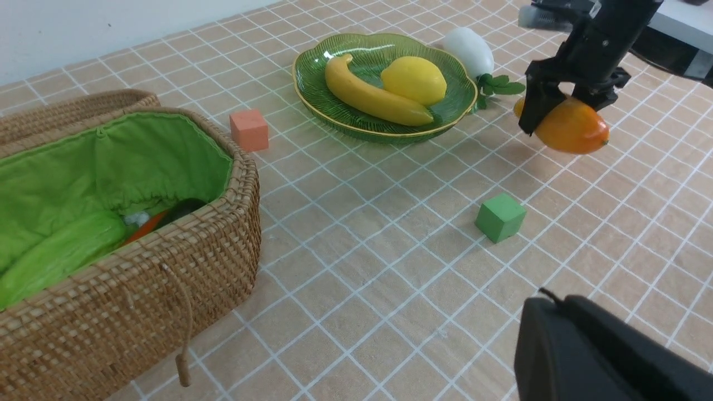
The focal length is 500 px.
How wide should I open the fingers to get around the green cube at <501, 215> (meters)?
Answer: approx. 0.050 metres
At what distance from the camera does the green cube at <501, 215> appear (meters)?
Answer: approx. 0.546 metres
